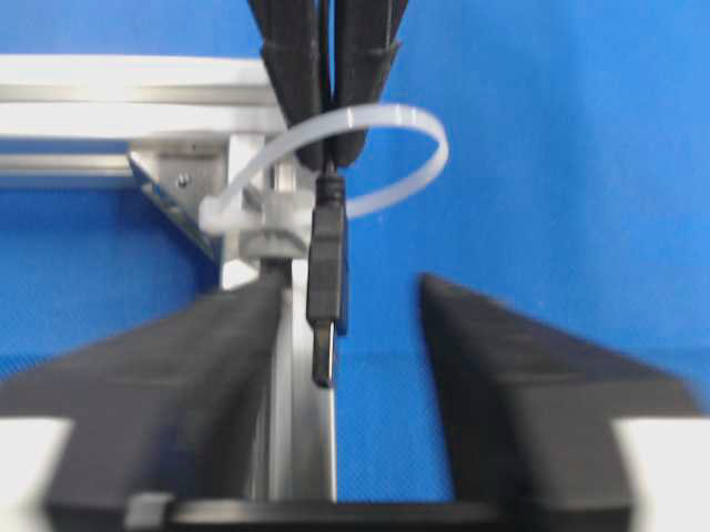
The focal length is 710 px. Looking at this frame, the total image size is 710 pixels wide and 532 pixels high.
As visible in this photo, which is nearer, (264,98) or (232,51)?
(264,98)

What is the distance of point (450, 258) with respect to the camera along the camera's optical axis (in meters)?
0.223

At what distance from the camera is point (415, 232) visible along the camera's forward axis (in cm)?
22.7

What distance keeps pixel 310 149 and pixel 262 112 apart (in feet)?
0.166

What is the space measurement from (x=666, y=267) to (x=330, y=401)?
0.405ft

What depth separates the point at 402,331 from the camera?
0.211 m

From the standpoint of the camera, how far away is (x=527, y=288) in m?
0.220

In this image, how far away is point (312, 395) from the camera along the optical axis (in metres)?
0.177

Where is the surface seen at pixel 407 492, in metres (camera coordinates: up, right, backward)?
(-0.062, 0.018, -0.190)

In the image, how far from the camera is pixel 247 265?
19.1cm

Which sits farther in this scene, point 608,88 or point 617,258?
point 608,88

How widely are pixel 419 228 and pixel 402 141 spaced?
0.113ft

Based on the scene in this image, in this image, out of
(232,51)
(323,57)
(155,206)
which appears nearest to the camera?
(323,57)

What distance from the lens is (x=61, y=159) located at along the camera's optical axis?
0.213 meters

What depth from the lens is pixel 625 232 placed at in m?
0.232

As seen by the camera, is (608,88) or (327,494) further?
(608,88)

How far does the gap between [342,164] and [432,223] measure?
0.066 metres

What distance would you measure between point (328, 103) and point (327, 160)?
0.013 m

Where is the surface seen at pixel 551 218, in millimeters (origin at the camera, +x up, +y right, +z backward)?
(14, 69, -233)

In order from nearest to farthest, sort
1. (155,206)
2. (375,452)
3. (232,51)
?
(375,452) < (155,206) < (232,51)

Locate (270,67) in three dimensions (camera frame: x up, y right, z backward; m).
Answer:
(0.043, -0.016, -0.155)

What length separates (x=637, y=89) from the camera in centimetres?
26.1
